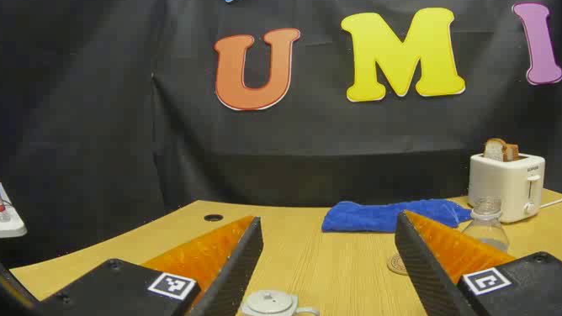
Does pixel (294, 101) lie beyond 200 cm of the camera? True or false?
False
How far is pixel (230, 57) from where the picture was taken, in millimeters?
876 mm
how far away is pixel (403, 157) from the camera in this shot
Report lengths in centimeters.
66 cm
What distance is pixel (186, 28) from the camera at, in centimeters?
91 cm
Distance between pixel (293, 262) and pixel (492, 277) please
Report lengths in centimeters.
44 cm
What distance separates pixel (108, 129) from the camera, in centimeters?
82 cm
